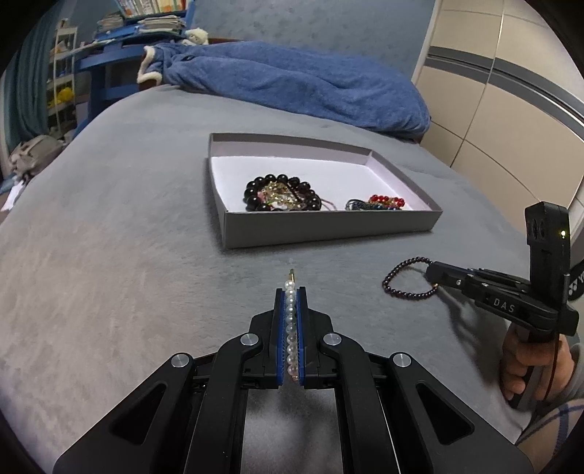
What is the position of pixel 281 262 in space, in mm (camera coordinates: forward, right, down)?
(178, -8, 17)

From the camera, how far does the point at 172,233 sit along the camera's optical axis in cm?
17.1

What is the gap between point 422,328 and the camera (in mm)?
155

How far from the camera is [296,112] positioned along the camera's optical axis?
32.98 inches

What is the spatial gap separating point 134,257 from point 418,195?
0.37 metres

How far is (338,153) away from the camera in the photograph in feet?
1.20

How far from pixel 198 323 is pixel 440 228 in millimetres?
360

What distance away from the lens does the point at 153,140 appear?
0.30 metres

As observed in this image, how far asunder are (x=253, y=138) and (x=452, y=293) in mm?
325

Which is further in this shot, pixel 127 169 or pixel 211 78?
pixel 211 78

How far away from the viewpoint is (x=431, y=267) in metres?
0.20

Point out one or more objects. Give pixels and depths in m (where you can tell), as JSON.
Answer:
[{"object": "pearl hair clip", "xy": [291, 321], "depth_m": 0.099}, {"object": "blue robe", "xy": [292, 84], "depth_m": 0.782}, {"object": "black bead bracelet", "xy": [281, 182]}, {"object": "shallow grey box", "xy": [321, 226], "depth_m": 0.191}, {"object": "grey bed cover", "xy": [109, 237], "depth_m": 0.145}, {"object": "beige wardrobe", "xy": [511, 109]}]

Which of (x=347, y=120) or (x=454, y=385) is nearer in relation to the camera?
(x=454, y=385)

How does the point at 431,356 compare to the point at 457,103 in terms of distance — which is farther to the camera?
the point at 457,103

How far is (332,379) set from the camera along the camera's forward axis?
0.07m

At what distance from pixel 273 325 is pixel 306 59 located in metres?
1.23

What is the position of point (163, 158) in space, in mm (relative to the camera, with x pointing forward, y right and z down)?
(262, -180, -115)

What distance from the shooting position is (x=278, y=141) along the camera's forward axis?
0.31 m
